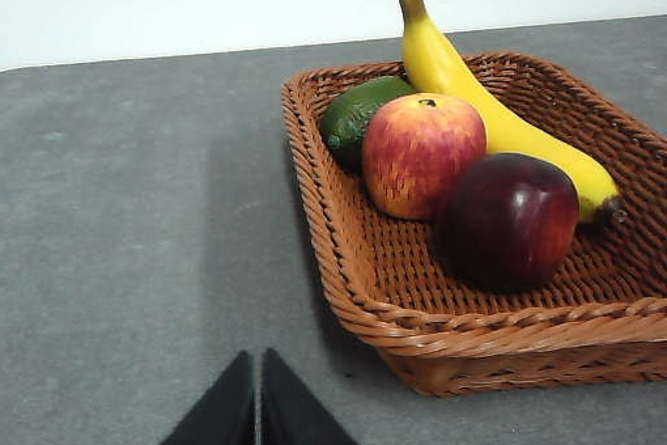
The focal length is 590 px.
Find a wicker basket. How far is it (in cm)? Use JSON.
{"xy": [353, 289], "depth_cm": 22.4}
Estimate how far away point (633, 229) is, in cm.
30.6
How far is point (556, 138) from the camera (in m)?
0.386
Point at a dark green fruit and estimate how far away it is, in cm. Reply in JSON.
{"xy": [356, 114], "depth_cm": 38.3}
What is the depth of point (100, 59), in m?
0.700
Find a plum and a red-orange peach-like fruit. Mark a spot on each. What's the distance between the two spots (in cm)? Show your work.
Plum: at (506, 220), depth: about 26.5 cm
Red-orange peach-like fruit: at (421, 153), depth: about 31.8 cm
Offset across the image: about 4.3 cm
Depth offset = 31.8 - 26.5 = 5.3 cm
Distance = sqrt(offset across the image^2 + depth offset^2) = sqrt(4.3^2 + 5.3^2) = 6.8 cm
